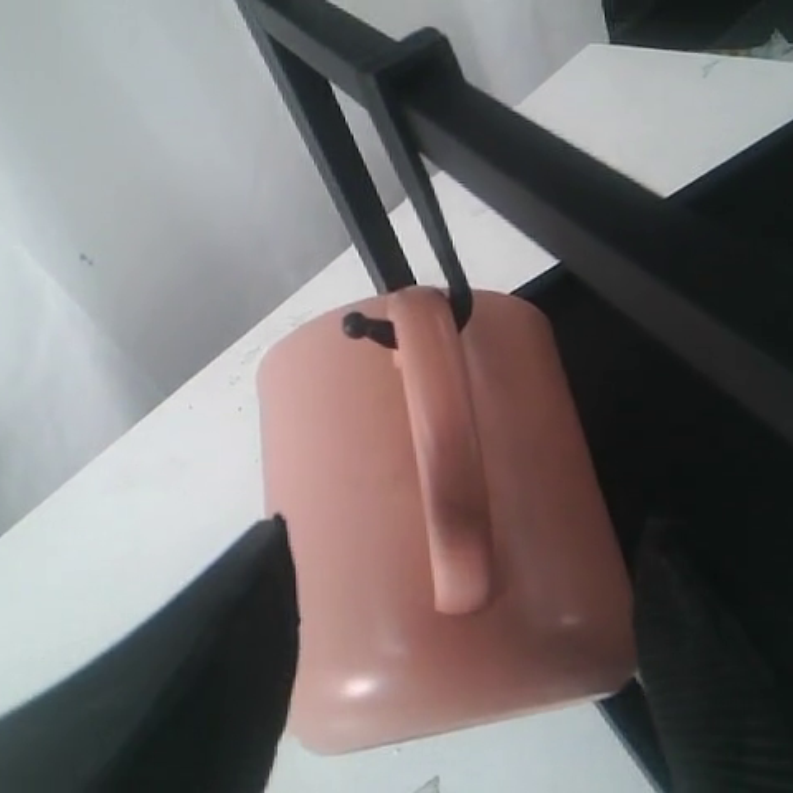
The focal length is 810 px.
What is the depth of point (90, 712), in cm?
7.1
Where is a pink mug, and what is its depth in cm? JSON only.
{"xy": [463, 585], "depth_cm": 15.2}
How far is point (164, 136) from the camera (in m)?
0.65
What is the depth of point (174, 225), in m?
0.68
